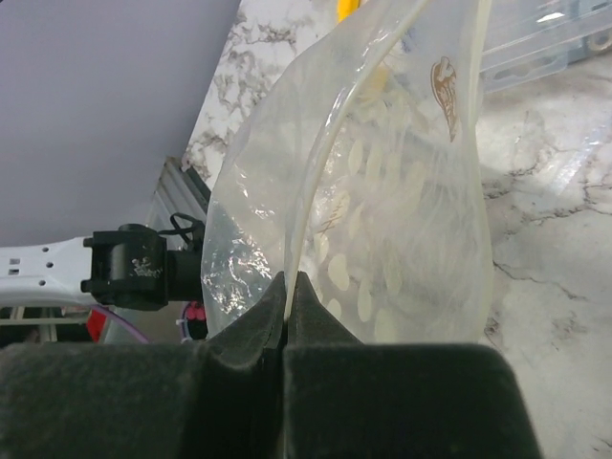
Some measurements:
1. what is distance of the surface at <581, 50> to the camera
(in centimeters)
~21.0 cm
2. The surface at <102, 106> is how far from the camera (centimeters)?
~57.5 cm
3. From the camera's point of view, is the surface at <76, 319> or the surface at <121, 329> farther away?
the surface at <76, 319>
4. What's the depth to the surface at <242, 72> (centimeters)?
~51.2 cm
